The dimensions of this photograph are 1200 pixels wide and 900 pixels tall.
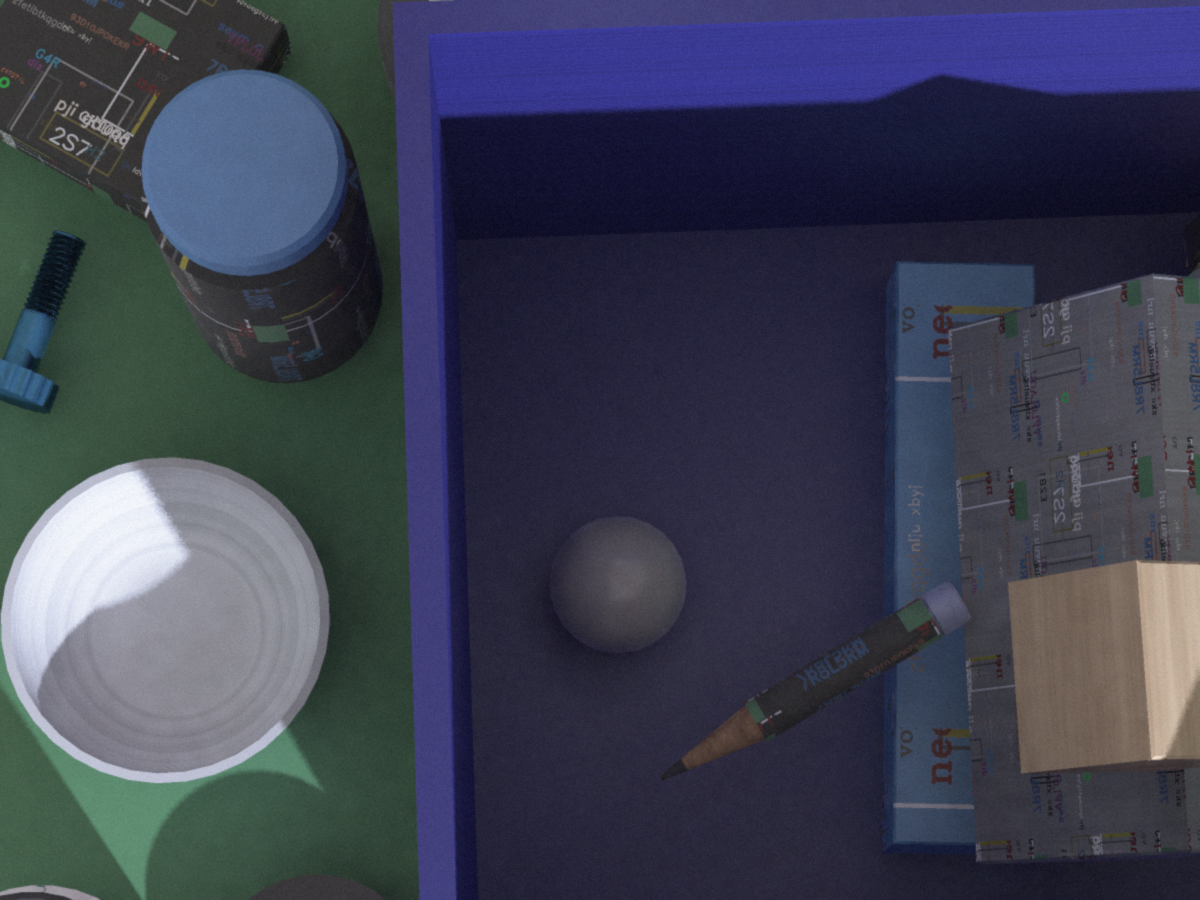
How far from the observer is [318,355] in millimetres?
1078

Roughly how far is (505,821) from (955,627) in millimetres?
163

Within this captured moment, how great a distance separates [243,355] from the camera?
107.3 cm

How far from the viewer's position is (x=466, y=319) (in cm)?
111.3

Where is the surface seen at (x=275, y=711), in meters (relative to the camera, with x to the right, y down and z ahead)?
(-0.102, 0.082, 1.072)

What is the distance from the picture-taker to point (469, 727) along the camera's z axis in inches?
41.34

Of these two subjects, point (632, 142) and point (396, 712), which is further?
point (396, 712)

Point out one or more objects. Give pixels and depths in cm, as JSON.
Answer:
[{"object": "box", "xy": [1064, 497], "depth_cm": 99.1}, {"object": "bolt", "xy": [39, 327], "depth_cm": 109.5}]

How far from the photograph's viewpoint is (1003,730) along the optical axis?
3.314 ft

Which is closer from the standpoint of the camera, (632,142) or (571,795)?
(632,142)

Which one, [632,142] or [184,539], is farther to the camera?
[184,539]

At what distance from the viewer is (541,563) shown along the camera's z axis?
109.8cm

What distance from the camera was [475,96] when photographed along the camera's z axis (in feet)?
3.16

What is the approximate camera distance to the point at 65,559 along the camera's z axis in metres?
1.08

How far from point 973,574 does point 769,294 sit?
138 millimetres

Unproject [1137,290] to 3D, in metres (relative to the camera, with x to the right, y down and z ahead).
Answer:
(0.152, -0.045, 0.968)

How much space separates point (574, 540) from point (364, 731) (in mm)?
94

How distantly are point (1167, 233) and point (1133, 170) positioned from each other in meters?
0.06
